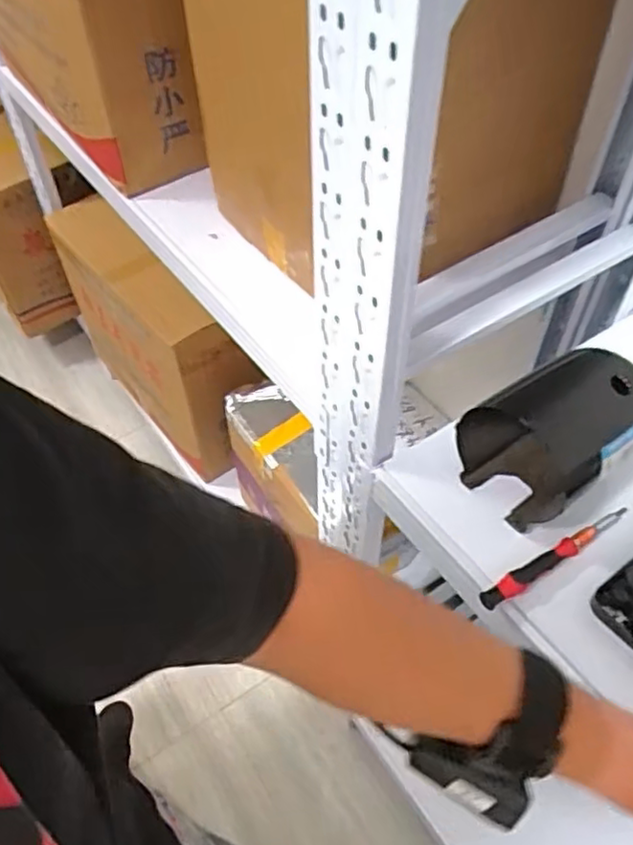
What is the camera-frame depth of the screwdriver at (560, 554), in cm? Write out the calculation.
Edge pixels: (482, 605), (626, 508)
True size across the line of sight ≈ 14.8 cm
Size in pixels = √((626 - 482)² + (605 - 508)²) = 174 px
Focal length ≈ 660 px
Depth = focal length · true size / size in pixels = 660 · 14.8 / 174 = 56.1 cm
